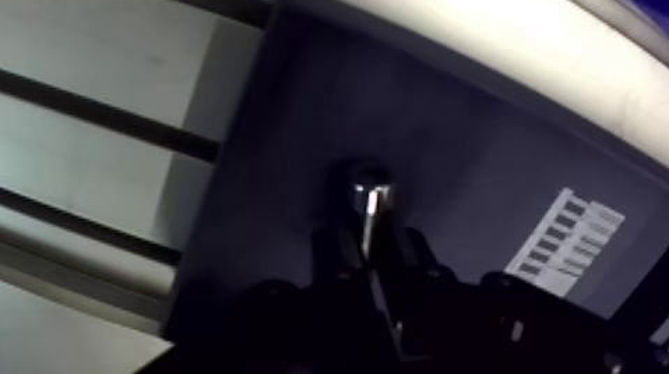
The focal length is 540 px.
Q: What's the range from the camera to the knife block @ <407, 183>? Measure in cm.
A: No knife block in view, so I can't say.
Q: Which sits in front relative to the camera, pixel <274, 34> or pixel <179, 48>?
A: Pixel <274, 34>.
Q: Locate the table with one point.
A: <31, 83>
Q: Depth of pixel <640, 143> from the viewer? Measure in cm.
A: About 18 centimeters.
